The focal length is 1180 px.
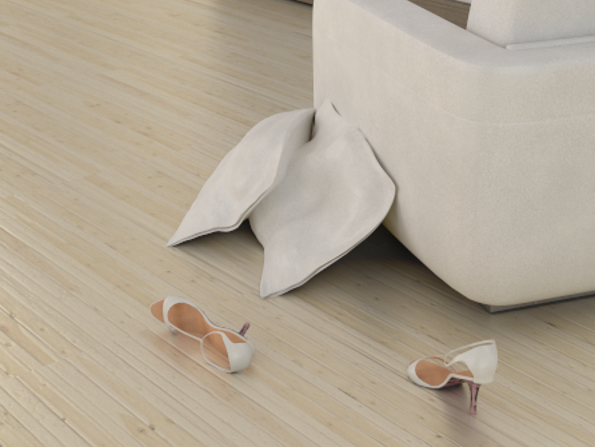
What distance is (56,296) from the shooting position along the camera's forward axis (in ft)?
8.71

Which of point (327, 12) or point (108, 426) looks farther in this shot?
point (327, 12)

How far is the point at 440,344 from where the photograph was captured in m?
2.41

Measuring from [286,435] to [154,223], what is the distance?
1045 mm

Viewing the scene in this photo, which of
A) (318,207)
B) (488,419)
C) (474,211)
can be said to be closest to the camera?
(488,419)

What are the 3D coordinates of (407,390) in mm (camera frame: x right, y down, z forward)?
(210, 319, 2253)

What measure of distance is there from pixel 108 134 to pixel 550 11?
176 centimetres

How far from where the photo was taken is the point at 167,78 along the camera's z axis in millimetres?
4244

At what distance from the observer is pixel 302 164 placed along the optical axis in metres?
2.86

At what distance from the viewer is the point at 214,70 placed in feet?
14.2

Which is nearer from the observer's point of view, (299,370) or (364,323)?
(299,370)

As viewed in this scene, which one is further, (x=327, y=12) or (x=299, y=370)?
(x=327, y=12)

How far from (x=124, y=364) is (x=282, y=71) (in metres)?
2.12

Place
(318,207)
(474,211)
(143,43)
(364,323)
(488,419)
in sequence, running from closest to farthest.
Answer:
(488,419), (474,211), (364,323), (318,207), (143,43)

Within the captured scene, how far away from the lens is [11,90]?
4145 millimetres

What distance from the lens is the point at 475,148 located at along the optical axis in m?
2.28

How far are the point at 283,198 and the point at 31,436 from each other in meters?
0.96

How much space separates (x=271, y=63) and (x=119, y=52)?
2.04 feet

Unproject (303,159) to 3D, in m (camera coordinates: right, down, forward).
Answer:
(0.01, -0.15, 2.86)

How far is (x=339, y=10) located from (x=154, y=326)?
0.88 metres

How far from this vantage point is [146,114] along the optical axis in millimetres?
3865

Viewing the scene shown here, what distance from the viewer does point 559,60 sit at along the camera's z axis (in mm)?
2231

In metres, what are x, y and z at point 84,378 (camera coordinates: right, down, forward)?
(-0.42, 0.30, 2.32)
